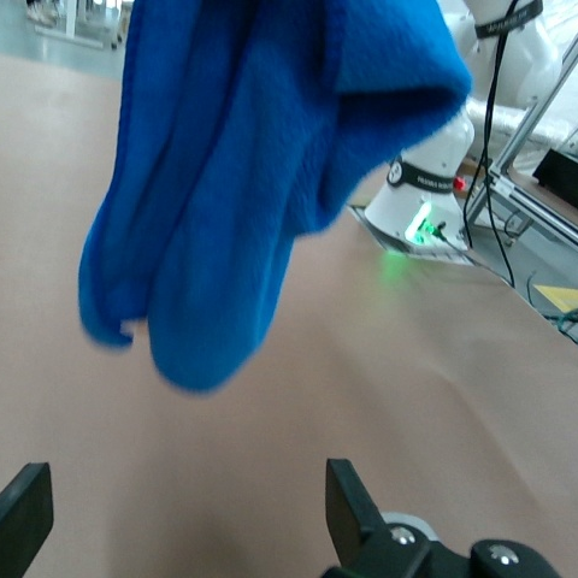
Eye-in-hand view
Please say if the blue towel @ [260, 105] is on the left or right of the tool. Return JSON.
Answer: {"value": "right"}
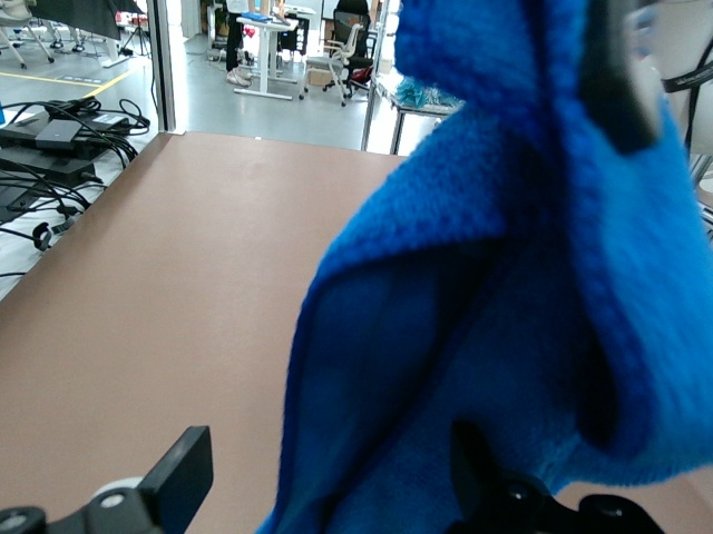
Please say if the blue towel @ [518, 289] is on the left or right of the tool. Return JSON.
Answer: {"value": "right"}
